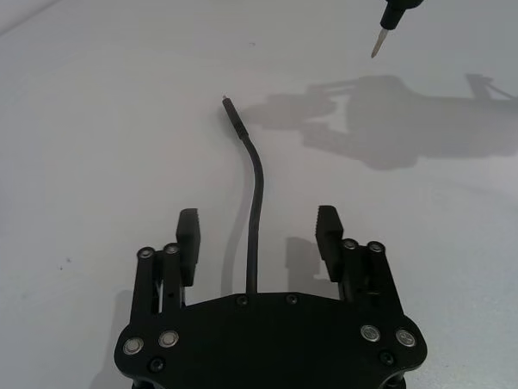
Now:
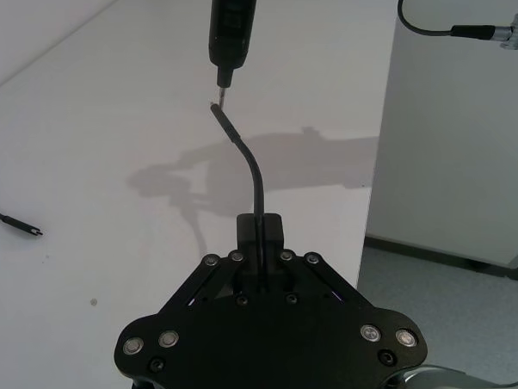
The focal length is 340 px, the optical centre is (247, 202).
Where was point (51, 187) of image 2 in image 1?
[89, 149]
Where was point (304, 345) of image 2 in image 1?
on the gripper
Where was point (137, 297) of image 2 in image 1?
hidden
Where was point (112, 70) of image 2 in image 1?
[171, 10]
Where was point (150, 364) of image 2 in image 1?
on the gripper
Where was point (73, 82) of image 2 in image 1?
[123, 21]
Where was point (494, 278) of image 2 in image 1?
out of view
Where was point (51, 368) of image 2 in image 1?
out of view
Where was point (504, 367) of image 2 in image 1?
out of view
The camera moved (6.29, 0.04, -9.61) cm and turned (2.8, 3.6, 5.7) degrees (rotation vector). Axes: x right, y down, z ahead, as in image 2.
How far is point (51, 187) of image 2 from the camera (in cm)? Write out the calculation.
Same point in image 1: (89, 149)
Lens distortion: small
Without the rotation = (89, 149) rotated by (-2.8, -3.6, -5.7) degrees = (59, 182)
Shift in x = 59 − 51 = 8 px, too small to triangulate
Estimated depth ≈ 34.0 cm
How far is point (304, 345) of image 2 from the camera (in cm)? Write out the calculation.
Same point in image 1: it moves with the camera, so can't triangulate
Estimated depth ≈ 9.9 cm
